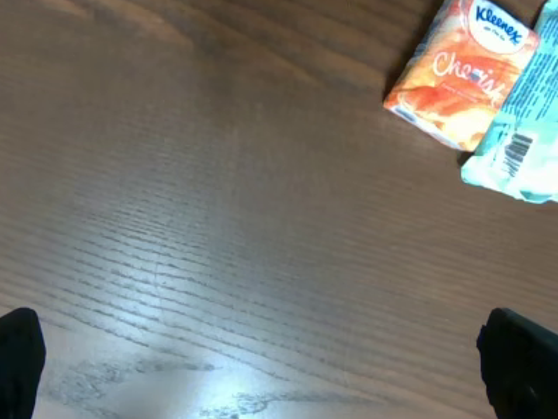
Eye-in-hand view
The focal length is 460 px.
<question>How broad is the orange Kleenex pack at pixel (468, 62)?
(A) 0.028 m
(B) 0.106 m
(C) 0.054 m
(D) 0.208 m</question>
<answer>(C)</answer>
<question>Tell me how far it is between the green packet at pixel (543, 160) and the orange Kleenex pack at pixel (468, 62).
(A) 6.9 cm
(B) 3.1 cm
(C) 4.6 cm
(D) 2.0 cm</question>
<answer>(A)</answer>
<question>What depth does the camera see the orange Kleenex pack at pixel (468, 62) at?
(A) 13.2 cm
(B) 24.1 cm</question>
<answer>(B)</answer>
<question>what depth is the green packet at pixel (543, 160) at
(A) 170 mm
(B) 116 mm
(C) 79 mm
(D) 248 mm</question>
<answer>(D)</answer>
